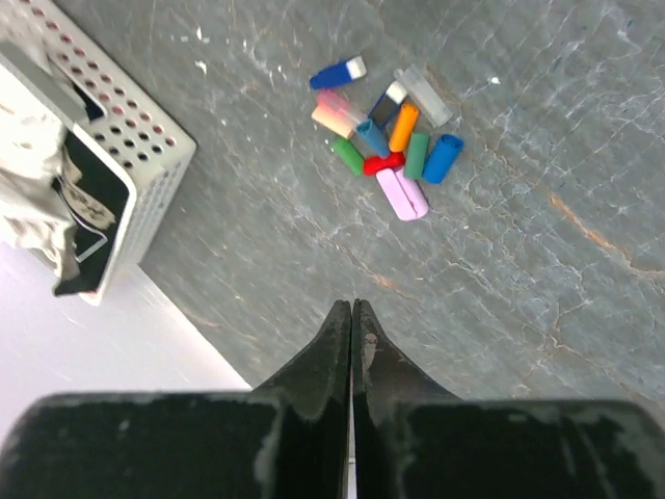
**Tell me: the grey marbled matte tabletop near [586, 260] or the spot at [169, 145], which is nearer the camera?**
grey marbled matte tabletop near [586, 260]

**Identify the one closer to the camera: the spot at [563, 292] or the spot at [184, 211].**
spot at [563, 292]

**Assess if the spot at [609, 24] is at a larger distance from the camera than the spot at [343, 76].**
no

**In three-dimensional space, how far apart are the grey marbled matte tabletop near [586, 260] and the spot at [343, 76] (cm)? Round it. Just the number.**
20

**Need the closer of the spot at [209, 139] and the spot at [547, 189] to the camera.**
spot at [547, 189]

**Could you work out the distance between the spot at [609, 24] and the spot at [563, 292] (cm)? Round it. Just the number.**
18

